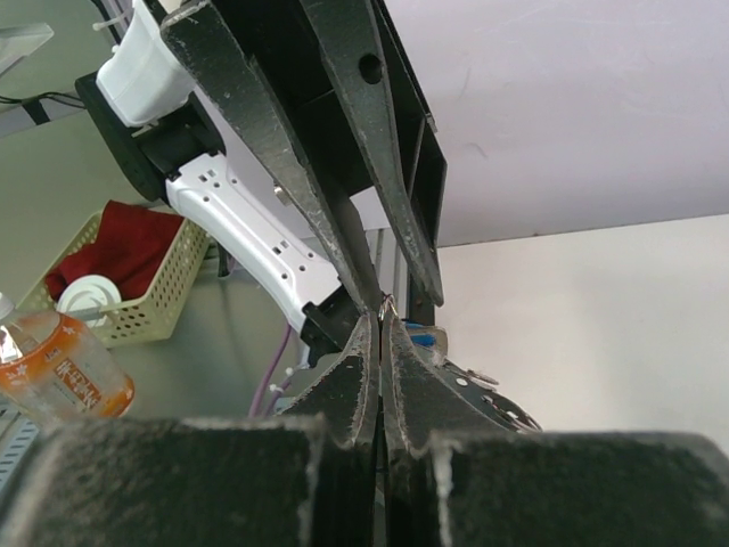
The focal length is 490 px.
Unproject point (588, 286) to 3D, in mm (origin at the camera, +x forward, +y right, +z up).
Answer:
(607, 283, -17)

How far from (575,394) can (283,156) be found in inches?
17.49

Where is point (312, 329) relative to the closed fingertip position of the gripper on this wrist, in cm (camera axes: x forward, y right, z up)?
(30.4, -5.2, -3.5)

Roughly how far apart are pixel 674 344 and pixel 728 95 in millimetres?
343

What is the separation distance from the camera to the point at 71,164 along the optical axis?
104.1cm

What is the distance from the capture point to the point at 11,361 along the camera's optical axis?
0.503 m

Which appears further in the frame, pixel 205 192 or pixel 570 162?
pixel 570 162

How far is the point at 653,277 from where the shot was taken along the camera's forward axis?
0.592 metres

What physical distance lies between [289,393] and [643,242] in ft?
1.649

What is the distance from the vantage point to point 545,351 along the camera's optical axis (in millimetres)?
549

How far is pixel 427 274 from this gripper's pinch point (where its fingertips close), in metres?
0.026

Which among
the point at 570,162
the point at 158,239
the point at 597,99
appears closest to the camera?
the point at 597,99

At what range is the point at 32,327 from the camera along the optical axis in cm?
52.1

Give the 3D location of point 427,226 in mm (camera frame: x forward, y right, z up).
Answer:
(189, 25, 18)

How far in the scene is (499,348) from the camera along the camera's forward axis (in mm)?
567

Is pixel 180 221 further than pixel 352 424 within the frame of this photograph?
Yes

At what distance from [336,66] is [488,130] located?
1.825ft

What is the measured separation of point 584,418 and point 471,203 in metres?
0.373

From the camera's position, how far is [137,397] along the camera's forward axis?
2.074ft

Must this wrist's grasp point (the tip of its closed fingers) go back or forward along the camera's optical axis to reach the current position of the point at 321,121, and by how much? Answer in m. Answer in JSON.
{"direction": "forward", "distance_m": 0.034}

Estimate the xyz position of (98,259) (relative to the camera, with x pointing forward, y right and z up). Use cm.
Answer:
(78.1, -41.5, 2.2)

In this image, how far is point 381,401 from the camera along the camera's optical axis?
8.7cm

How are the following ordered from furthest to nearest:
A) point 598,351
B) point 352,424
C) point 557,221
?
point 557,221
point 598,351
point 352,424

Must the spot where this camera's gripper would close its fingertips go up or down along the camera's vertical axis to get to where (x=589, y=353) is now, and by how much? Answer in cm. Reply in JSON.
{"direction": "down", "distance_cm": 7.2}

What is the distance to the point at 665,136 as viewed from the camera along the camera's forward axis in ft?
2.119

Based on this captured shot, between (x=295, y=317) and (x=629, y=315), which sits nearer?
(x=295, y=317)

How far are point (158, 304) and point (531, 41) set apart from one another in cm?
59.4
